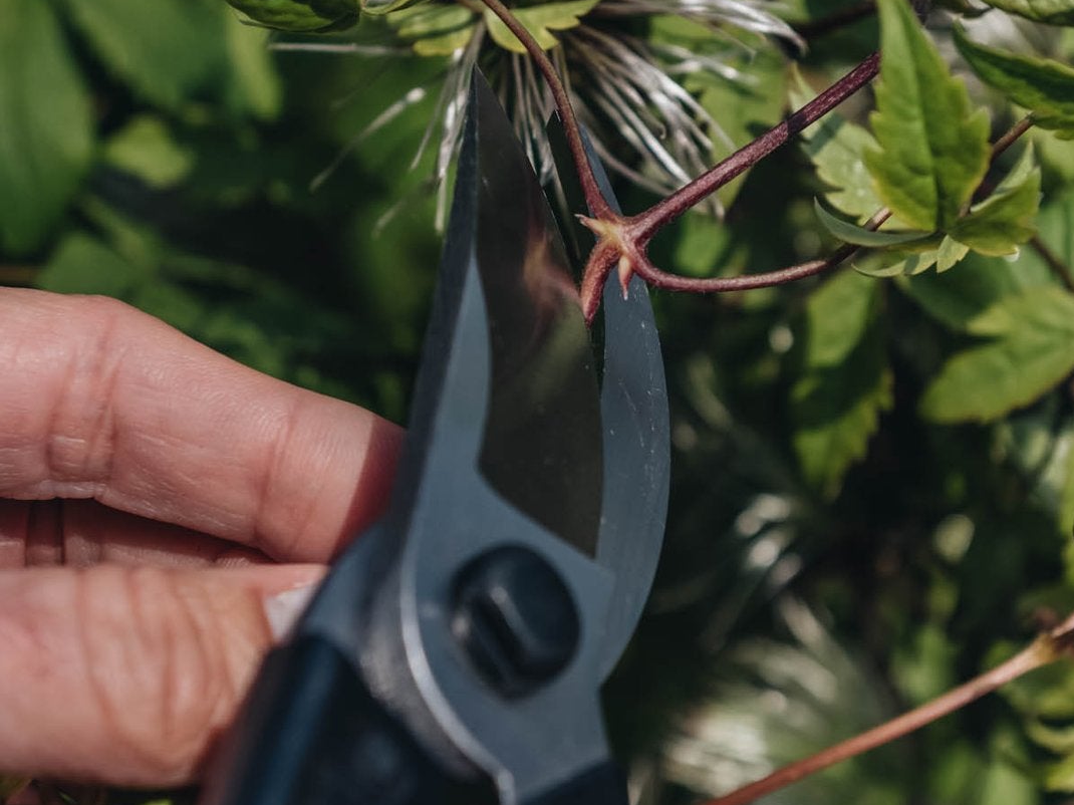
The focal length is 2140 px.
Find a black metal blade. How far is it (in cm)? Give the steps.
Pixel: (624, 436)
Edge pixels: (581, 133), (613, 667)
Size in pixels = sqrt((613 - 581)^2 + (667 - 133)^2) = 535 px
Real size: about 5.0 cm
Distance = focal length * real size / size in pixels = 2140 * 5.0 / 535 = 20.0 cm
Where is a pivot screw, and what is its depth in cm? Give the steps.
Pixel: (514, 620)
Edge pixels: (495, 550), (532, 691)
Size in pixels = sqrt((532 - 495)^2 + (691 - 550)^2) = 146 px
Real size: about 1.2 cm
Distance = focal length * real size / size in pixels = 2140 * 1.2 / 146 = 17.6 cm
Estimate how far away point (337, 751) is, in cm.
17.0
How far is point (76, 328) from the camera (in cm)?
21.1
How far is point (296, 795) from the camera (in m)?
0.167
